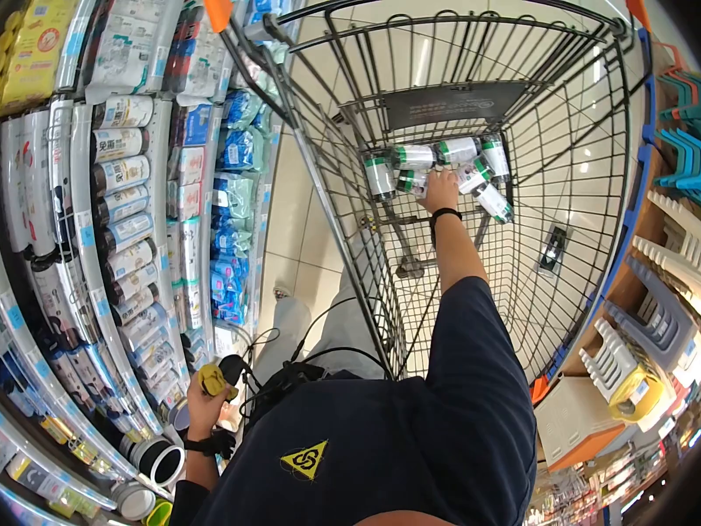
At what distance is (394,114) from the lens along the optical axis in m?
0.48

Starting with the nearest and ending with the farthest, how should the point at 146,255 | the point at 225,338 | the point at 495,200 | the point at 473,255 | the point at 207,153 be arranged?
1. the point at 473,255
2. the point at 146,255
3. the point at 495,200
4. the point at 207,153
5. the point at 225,338

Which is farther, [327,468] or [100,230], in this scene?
[100,230]

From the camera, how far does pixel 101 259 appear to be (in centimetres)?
43.7

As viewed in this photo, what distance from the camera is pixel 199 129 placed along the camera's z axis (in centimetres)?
66.9

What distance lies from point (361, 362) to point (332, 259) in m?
0.80

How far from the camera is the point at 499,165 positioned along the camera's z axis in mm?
631

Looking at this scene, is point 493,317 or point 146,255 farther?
point 146,255

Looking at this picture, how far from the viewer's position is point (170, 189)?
28.15 inches

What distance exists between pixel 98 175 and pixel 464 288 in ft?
2.45

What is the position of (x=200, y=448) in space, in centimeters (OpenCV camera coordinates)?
(-27.4, 36.0, 36.1)

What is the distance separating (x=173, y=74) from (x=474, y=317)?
2.982 feet

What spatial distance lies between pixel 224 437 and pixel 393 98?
2.518 feet

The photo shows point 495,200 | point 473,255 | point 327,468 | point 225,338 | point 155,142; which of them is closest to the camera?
point 327,468

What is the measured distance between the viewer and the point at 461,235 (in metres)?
0.46

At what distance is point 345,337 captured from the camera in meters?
0.61

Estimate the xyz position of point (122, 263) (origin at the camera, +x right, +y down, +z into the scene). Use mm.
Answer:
(-585, 8, 510)

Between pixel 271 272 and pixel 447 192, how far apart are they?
1.06 m

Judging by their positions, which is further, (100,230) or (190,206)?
(190,206)

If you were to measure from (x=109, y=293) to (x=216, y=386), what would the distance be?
0.40m

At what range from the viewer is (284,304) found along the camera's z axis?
1.24m

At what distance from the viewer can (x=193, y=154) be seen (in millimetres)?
683

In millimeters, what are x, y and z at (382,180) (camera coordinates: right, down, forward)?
(91, -226, 715)
